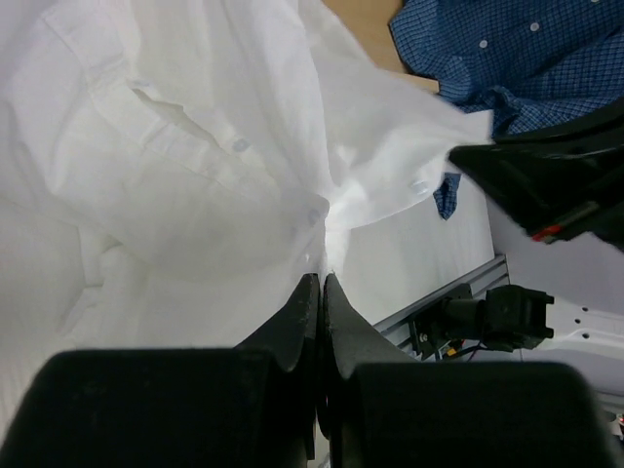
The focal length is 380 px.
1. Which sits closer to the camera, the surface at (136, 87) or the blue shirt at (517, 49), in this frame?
The surface at (136, 87) is closer.
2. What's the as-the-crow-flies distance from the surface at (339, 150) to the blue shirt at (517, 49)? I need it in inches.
It's about 23.4 in.
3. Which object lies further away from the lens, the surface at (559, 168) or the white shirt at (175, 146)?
The white shirt at (175, 146) is deeper.
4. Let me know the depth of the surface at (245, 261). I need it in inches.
It's 14.1 in away.
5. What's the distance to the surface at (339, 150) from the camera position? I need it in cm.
The surface at (339, 150) sits about 27.1 cm away.
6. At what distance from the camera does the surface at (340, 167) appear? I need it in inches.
Roughly 10.3 in from the viewpoint.
